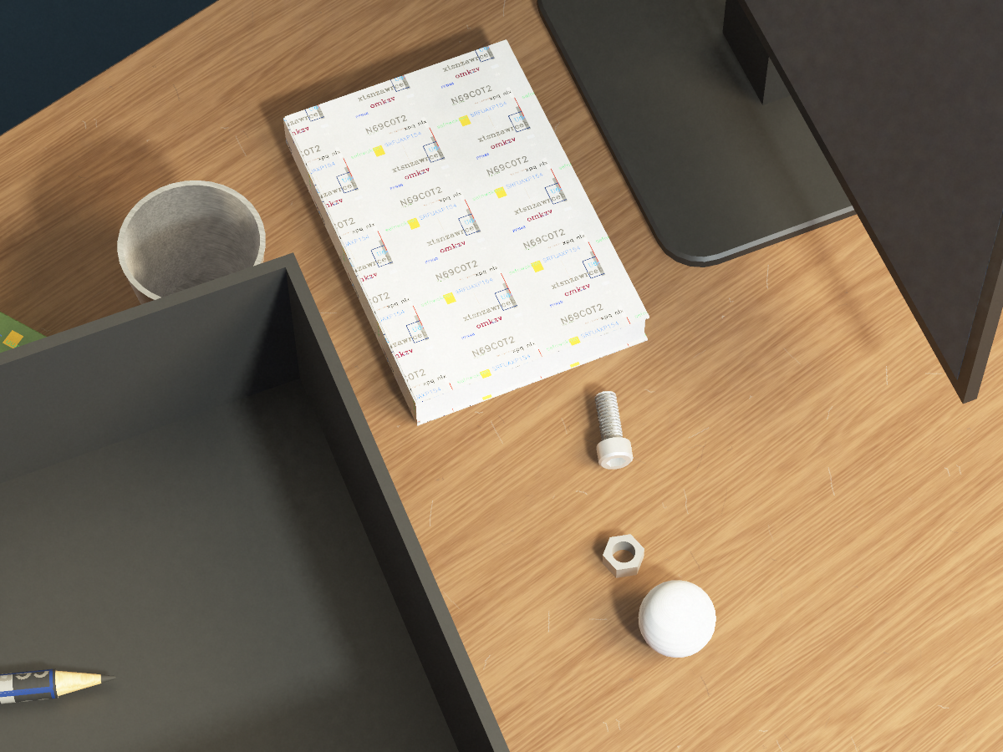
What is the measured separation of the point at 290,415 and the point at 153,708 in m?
0.182

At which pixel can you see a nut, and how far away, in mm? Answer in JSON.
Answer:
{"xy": [623, 566], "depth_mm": 1551}

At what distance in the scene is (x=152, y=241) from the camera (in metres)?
1.601

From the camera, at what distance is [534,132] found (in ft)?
5.463

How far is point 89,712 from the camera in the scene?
152.1 centimetres

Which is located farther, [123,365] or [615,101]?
[615,101]

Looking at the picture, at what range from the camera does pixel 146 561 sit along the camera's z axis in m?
1.562

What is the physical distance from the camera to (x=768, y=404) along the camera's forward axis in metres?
1.609

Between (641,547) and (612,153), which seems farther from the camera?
(612,153)

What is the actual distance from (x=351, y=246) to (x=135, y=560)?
0.212 m

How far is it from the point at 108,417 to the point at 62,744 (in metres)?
0.177

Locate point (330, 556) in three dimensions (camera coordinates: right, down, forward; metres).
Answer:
(-0.090, 0.095, 1.563)

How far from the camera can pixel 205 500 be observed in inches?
62.18

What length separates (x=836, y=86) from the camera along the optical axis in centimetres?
152.7

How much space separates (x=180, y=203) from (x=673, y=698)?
0.373 metres

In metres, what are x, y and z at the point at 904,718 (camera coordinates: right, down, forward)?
(0.207, 0.175, 1.520)

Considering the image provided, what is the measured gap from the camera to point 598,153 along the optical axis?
1.688m

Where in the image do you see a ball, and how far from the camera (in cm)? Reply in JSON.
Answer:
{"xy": [677, 618], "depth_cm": 150.6}
